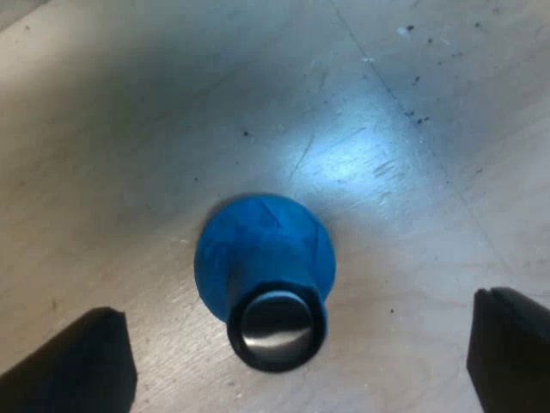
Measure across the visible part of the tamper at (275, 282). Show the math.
Actual size ≈ 5.0 cm
Opposite edges: (195, 271), (330, 291)
Apparent size = √((330 - 195)² + (291 - 271)²) = 136 px
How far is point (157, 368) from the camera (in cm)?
19.3
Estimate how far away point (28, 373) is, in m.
0.089
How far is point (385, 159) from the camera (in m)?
0.190
